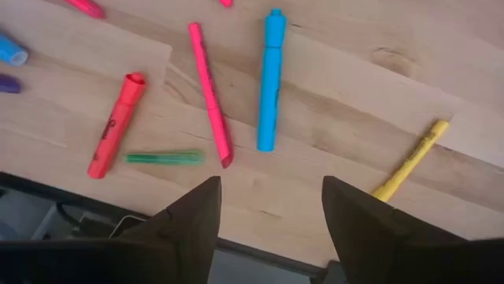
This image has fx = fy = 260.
> Is the yellow marker at (387, 189) inside 40 centimetres of the manipulator's finger tips?
yep
> the 3d offset from hand to the blue marker at (276, 20) in hand frame
Answer in cm.
1 centimetre right, 8 centimetres up and 13 centimetres forward
> Would moving the gripper 31 centimetres in its pointing direction leave it still before the red marker at (134, 85)?
nope
> So is the red marker at (134, 85) left of the fingers, or right of them?
left
